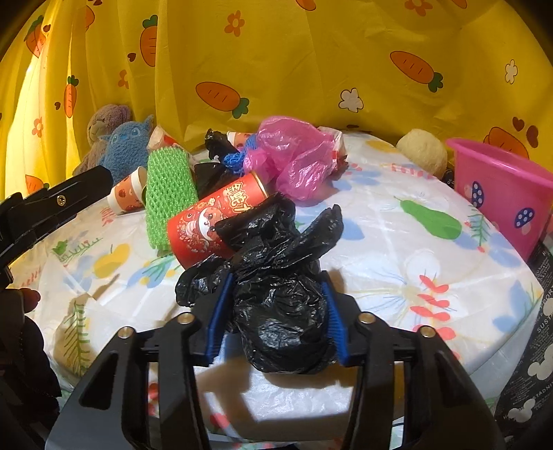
Operator: Depth estimate for the surface at <444, 243>, please.
[A] 3.6 inches
[B] 1.2 inches
[C] 6.3 inches
[D] 2.0 inches
Robot: C
Operator: Estimate how far from the lens the surface at <381, 98> is.
[A] 1.9 inches
[B] 16.8 inches
[C] 8.1 inches
[D] 3.9 inches
Robot: B
Operator: how far apart the surface at <278, 69> and the surface at <381, 98>
[A] 3.6 inches
[B] 18.2 inches
[C] 6.2 inches
[D] 10.6 inches
Robot: D
Operator: Give the 3D distance separating the surface at <415, 248> and the surface at <334, 54>.
[A] 40.3 inches
[B] 17.7 inches
[C] 11.7 inches
[D] 26.7 inches
Robot: B
Operator: Estimate, in the real 3D scene, the distance from the surface at <437, 256> to the surface at <444, 243>.
[A] 1.0 inches
[B] 2.2 inches
Robot: A
